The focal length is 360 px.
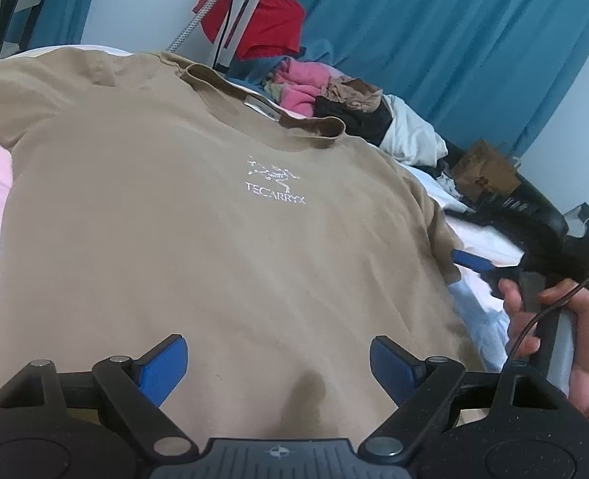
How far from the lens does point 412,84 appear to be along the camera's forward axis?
5.028 ft

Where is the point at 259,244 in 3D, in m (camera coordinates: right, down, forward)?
(-0.026, 0.003, 0.277)

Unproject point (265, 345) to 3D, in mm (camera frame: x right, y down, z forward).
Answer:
(-17, 62, 206)

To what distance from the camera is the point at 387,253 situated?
0.355 m

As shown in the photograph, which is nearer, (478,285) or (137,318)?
(137,318)

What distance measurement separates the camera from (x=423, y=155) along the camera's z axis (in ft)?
3.816

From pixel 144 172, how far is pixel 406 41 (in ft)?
5.064

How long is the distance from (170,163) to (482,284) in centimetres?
43.2

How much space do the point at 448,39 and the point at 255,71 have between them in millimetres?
917

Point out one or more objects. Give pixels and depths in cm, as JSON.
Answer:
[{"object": "tan T-shirt", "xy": [199, 227], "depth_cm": 25.3}]

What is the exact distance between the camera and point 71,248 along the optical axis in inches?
6.98

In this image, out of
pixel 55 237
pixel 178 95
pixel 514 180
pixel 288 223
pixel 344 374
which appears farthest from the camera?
pixel 514 180

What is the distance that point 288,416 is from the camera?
0.176m

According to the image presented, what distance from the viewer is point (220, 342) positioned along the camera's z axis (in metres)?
0.194

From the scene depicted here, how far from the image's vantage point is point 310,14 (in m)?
1.262

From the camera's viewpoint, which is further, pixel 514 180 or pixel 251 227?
pixel 514 180

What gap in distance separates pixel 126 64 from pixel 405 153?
3.272ft

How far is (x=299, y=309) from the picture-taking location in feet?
0.787
